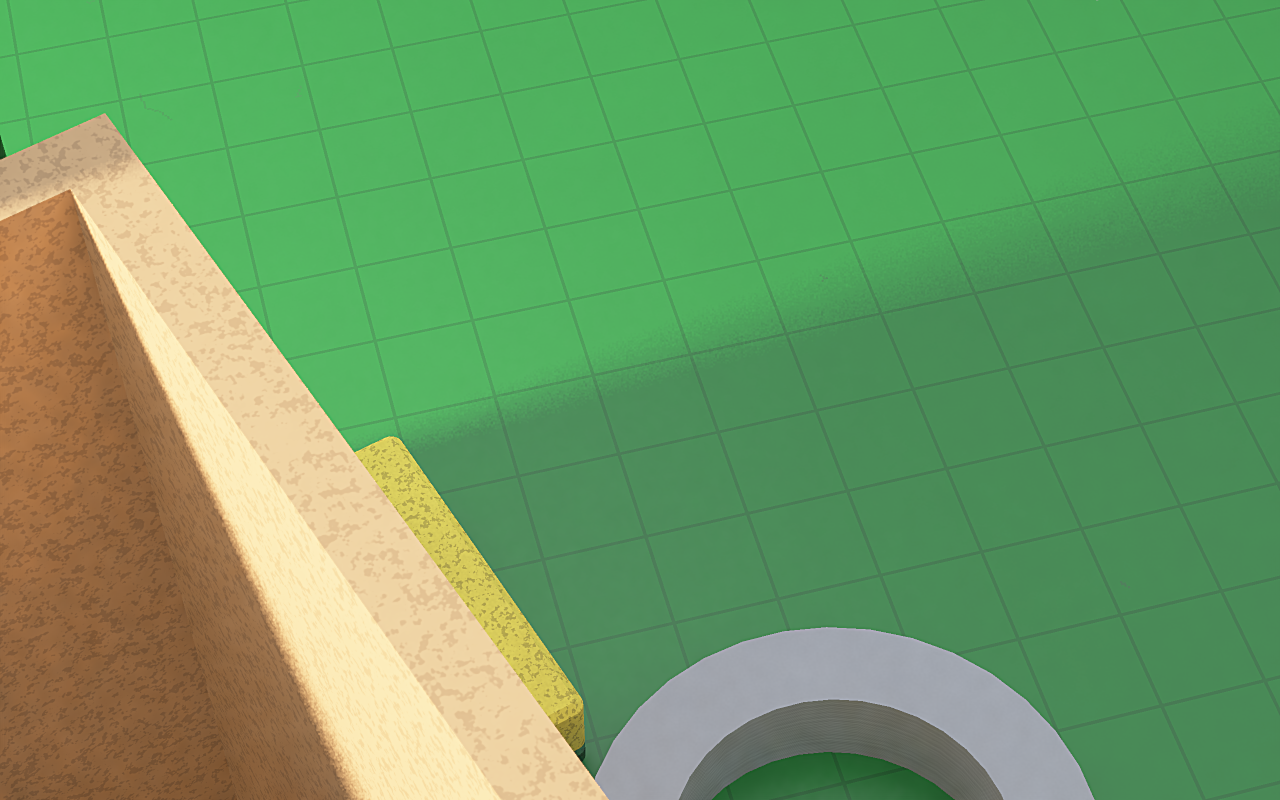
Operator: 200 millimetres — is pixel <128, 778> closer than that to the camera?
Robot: No.
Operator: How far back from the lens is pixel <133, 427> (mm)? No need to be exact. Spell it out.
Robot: Four hundred sixty-two millimetres.
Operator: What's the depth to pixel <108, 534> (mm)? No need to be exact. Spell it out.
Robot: Four hundred eighty millimetres.
